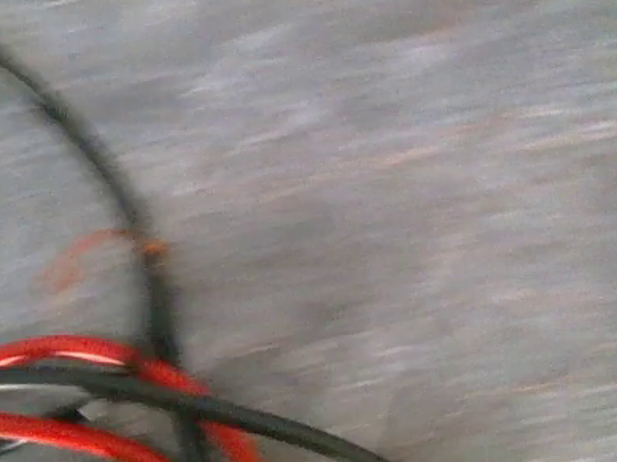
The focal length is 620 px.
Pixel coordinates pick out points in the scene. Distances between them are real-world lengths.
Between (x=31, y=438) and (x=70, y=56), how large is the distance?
58 mm

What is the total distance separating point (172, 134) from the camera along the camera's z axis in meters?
0.095

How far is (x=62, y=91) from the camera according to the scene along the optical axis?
0.311ft

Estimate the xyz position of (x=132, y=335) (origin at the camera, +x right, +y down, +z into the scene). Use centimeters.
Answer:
(-2.7, 1.6, 9.2)

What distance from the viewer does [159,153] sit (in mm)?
95

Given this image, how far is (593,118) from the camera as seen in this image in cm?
10.0

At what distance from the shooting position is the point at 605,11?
4.02 inches

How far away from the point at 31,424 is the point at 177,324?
0.026 m

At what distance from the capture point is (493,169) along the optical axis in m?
0.098

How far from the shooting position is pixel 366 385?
0.307ft

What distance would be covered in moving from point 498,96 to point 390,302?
3.6 cm

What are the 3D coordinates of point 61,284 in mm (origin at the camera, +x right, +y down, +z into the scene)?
(-37, 8, 92)

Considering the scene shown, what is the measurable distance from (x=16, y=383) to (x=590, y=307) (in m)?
0.088

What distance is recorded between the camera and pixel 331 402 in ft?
0.305

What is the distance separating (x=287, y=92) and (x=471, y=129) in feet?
0.095

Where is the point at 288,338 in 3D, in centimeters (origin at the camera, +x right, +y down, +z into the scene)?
(-0.3, 1.6, 9.3)

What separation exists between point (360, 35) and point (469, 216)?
0.107 feet

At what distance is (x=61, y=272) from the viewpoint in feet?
0.302
